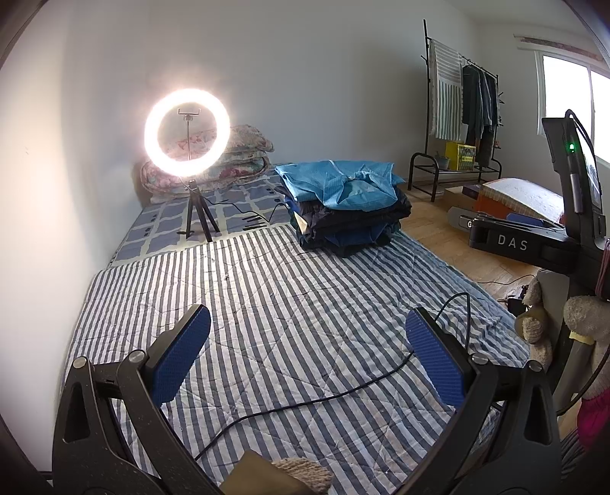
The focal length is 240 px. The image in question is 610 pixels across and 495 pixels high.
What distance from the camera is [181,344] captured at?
77 millimetres

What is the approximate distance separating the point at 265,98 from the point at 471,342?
67.78 inches

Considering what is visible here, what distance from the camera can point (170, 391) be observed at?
0.205 feet

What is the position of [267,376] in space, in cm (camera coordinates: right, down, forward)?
(-6.0, 21.1, 32.0)

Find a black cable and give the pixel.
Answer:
(336, 396)

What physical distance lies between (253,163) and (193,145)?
356 millimetres

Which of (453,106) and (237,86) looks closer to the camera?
(237,86)

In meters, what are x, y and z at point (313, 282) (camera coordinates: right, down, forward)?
(0.016, 0.090, 0.520)

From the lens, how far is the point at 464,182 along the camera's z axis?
208.1 cm

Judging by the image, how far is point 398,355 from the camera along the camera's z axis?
0.338 meters

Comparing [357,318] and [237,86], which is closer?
[357,318]

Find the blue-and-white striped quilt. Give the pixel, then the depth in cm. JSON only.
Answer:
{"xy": [275, 305], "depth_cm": 46.2}

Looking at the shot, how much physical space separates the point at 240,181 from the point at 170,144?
0.450 metres

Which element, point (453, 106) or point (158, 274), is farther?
point (453, 106)

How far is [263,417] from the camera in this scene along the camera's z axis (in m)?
0.257

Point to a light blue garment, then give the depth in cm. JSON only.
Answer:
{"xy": [342, 183], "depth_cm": 58.6}

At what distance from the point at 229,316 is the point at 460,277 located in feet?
1.794

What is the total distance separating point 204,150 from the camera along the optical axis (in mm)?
1048

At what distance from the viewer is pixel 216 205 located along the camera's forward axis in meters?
0.991

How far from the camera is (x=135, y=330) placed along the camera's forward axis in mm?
375

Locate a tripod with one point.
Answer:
(187, 133)
